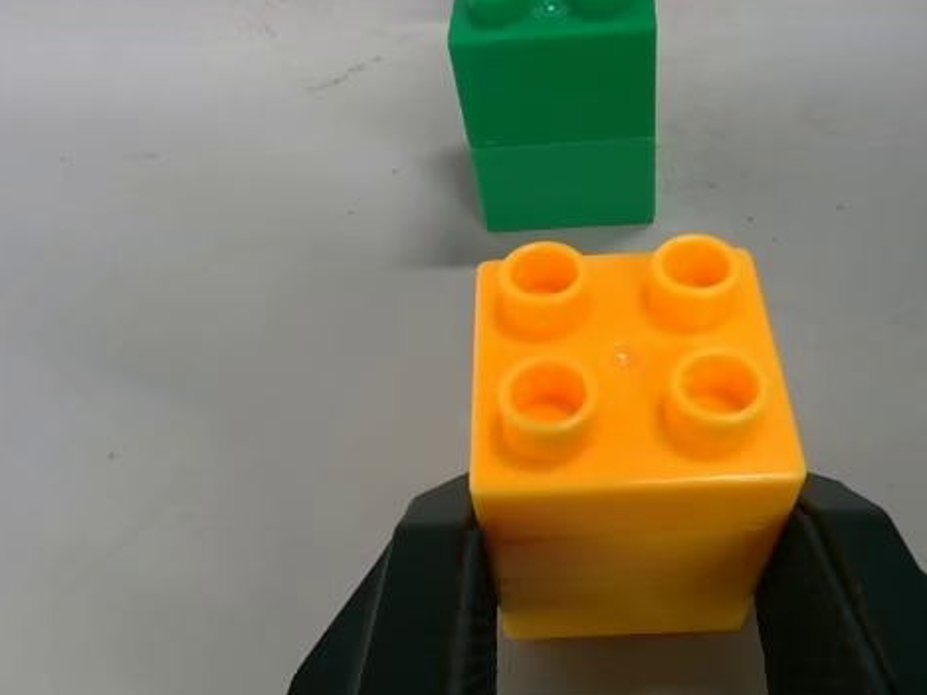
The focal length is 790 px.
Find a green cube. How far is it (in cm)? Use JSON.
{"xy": [555, 96], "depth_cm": 11.8}
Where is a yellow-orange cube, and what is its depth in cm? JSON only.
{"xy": [630, 442], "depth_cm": 7.4}
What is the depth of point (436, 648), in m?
0.063
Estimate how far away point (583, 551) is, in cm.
8.1
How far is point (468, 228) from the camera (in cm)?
13.8
